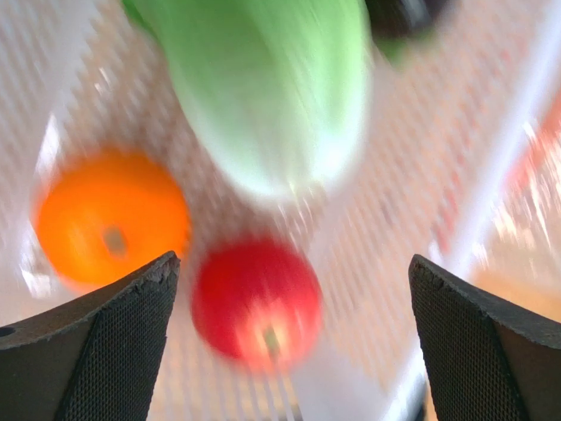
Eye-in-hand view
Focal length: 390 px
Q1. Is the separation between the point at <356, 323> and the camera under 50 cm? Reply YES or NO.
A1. YES

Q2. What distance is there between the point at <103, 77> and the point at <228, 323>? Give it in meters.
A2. 0.156 m

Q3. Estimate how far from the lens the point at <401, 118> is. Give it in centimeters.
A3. 30.3 cm

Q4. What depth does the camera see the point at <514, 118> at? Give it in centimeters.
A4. 34.5 cm

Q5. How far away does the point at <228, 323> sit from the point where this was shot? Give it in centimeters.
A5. 22.1 cm

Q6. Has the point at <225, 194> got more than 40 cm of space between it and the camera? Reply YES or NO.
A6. NO

